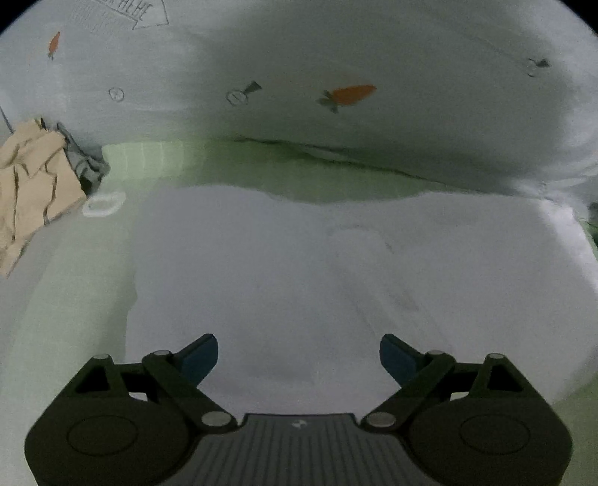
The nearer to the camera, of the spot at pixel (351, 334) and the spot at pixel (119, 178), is the spot at pixel (351, 334).
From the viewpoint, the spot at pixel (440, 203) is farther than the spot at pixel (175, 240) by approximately 2.2 inches.
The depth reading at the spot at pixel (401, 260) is 11.5 inches.
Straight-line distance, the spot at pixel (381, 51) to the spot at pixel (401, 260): 9.4 inches.
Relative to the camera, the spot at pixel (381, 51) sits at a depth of 9.0 inches.
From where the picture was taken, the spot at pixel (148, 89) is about 11.0 inches away.
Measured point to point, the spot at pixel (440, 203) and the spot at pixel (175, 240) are 13.9 inches apart.
